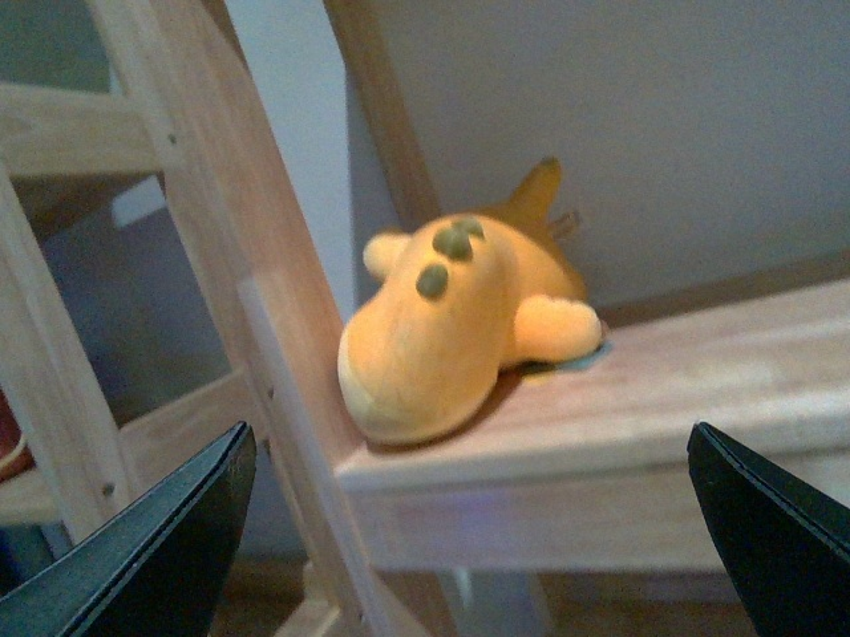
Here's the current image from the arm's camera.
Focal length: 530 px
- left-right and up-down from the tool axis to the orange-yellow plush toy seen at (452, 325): 1cm to the right / 8cm down.
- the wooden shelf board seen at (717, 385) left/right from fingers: 14cm to the right.
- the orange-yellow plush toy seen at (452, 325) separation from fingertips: 19cm.
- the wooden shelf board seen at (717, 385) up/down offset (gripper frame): 10cm down.
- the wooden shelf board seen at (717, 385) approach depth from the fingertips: 15cm.
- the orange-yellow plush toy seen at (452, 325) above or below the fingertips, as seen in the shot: Above.
